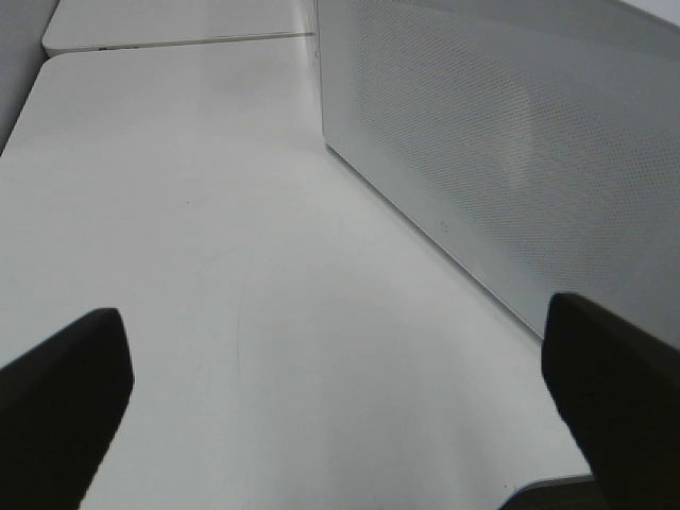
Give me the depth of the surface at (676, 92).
0.229 m

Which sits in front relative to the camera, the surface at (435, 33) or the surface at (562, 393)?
the surface at (562, 393)

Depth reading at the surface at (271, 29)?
0.731 m

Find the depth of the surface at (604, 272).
0.311 m

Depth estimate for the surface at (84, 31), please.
0.749 m

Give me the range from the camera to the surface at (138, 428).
0.370 m

